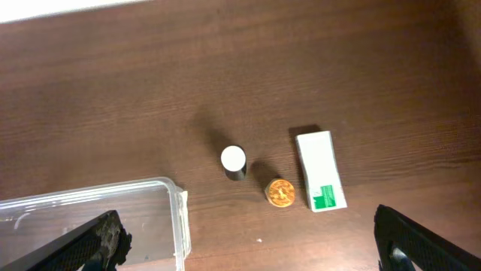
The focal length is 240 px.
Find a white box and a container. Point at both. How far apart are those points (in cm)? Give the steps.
White box: pixel (326, 199), depth ~ 37.4 cm
Container: pixel (39, 217), depth ~ 40.8 cm
Offset across the image ~ 47.4 cm
Depth offset = 40.8 - 37.4 = 3.4 cm
Straight-line distance = sqrt(offset across the image**2 + depth offset**2) = sqrt(47.4**2 + 3.4**2) = 47.5 cm
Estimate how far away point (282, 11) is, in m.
0.490
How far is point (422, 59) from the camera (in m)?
0.457
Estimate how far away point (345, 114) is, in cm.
43.4
